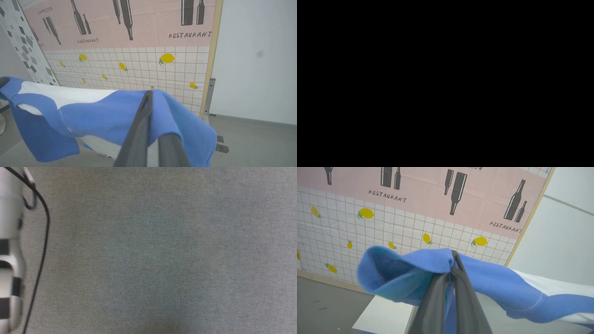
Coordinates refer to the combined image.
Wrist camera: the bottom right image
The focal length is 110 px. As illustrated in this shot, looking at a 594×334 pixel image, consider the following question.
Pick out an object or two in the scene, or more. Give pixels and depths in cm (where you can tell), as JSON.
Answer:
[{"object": "garment", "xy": [408, 267]}, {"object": "plain white wall", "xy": [571, 236], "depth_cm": 78.0}]

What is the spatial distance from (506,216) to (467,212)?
7.70 inches

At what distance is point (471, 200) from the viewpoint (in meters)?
0.529

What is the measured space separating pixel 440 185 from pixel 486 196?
0.698ft

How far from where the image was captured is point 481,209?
54.5cm

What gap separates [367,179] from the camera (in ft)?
1.605

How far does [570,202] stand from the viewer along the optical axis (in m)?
0.663

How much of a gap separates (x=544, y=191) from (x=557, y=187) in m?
0.240

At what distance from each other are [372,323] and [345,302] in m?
0.341

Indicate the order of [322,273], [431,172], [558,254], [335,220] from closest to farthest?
[431,172] < [335,220] < [322,273] < [558,254]

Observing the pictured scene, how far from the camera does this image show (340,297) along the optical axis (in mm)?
692

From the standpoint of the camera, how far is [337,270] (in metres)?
0.687

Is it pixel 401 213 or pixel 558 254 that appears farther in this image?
pixel 558 254

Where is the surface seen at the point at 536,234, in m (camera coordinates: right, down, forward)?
(0.639, -0.082, 0.774)

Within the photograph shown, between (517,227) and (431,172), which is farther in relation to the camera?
(517,227)

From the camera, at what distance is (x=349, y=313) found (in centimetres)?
63.0

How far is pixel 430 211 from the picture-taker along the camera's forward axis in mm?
545

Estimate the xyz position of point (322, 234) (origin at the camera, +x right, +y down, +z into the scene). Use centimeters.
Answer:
(-67.4, -6.5, 59.0)
